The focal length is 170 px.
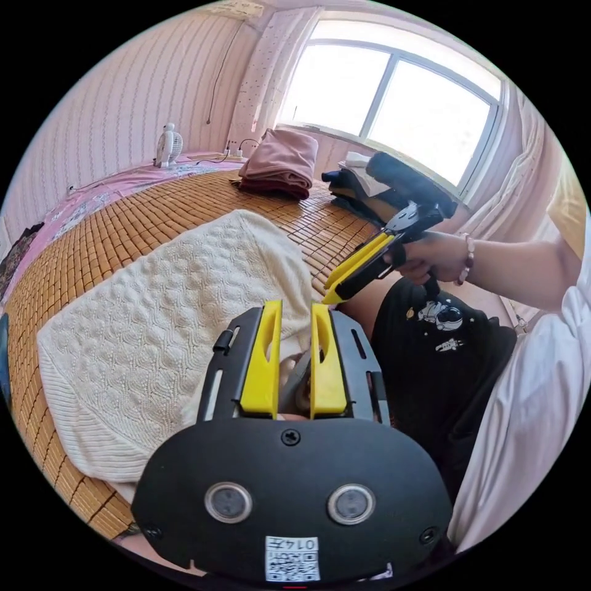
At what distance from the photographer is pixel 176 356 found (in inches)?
6.43

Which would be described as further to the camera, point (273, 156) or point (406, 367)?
point (273, 156)

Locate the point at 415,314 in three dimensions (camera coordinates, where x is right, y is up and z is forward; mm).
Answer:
(192, -23, 245)

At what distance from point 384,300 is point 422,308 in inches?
3.21

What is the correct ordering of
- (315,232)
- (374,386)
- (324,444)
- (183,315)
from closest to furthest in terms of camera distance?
(324,444) < (374,386) < (183,315) < (315,232)

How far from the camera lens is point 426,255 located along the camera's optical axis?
0.164 meters

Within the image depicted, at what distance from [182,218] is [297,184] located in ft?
1.250

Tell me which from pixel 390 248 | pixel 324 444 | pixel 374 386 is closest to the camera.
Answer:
pixel 324 444

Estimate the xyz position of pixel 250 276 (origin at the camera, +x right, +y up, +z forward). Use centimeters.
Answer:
(-7.8, 4.0, 27.0)

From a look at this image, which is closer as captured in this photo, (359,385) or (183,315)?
(359,385)

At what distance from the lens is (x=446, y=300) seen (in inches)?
8.71

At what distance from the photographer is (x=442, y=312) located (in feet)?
0.690

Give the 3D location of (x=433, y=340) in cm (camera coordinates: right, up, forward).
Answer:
(19.5, -5.8, 20.0)

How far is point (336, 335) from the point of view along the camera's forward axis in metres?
0.093

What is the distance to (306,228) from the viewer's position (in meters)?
0.472

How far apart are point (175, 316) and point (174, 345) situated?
1.67 inches

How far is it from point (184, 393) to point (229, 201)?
563 millimetres

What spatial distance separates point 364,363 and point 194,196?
0.694m

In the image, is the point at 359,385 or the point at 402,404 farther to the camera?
the point at 402,404

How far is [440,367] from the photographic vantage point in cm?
17.4

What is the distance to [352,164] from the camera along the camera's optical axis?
0.522 m

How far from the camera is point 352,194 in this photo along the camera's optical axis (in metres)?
0.640

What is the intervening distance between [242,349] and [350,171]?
0.748 meters
